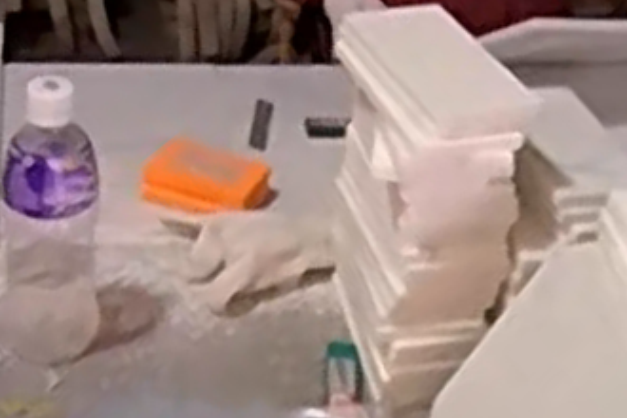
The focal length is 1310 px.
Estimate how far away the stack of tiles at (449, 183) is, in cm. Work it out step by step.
Opposite edges: (429, 4), (429, 403)
Real span ~ 28.4 cm
Apparent span = 403 - 4 = 399 px
Depth = focal length * real span / apparent span = 1310 * 28.4 / 399 = 93.2 cm
